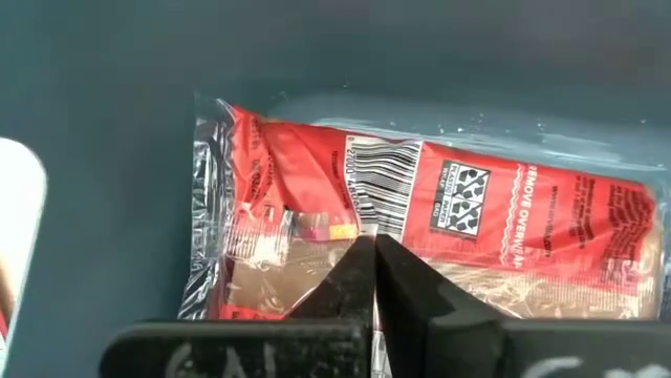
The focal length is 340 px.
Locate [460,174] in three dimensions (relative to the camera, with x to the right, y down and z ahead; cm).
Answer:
(4.7, -0.6, 12.8)

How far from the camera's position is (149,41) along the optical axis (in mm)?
158

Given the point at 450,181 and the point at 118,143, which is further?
the point at 118,143

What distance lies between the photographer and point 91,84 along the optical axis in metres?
0.160

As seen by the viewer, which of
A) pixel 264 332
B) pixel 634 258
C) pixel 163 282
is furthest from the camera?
pixel 163 282

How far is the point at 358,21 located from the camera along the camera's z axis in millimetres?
147

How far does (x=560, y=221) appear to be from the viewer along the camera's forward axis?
0.123m

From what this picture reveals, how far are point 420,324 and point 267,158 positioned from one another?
9.0cm

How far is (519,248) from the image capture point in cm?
12.4

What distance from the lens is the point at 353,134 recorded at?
13.1cm

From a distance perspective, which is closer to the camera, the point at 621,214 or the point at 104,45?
the point at 621,214

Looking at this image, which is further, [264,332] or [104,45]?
[104,45]

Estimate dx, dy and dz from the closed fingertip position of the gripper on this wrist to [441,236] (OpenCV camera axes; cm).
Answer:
(2.9, -0.2, 1.7)

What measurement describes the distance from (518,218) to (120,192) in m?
0.171

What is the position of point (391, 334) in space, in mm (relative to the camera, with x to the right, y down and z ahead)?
(13, 34, 81)

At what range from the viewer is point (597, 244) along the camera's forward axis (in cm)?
12.1

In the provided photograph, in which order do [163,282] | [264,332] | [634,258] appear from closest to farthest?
[264,332]
[634,258]
[163,282]

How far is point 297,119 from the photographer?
159 mm

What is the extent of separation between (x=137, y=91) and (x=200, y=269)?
0.092 m

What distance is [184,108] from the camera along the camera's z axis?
0.159 m

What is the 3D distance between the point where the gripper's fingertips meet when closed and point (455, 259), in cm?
3.7

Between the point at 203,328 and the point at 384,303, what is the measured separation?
0.194 feet

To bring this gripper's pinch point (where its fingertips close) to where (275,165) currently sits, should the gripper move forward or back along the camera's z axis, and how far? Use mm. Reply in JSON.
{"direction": "forward", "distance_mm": 21}

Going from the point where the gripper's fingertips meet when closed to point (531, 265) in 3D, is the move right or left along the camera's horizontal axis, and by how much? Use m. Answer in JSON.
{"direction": "right", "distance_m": 0.060}

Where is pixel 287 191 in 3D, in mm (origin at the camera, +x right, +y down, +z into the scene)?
(-19, 0, 129)
